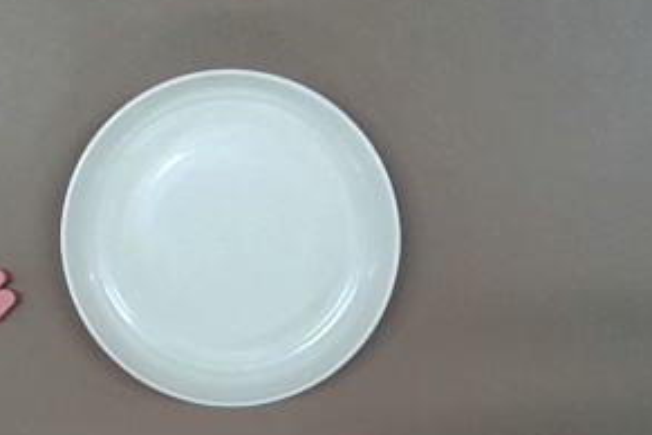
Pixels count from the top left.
the beige plate width (real)	200 millimeters
distance from camera to the beige plate	527 millimeters
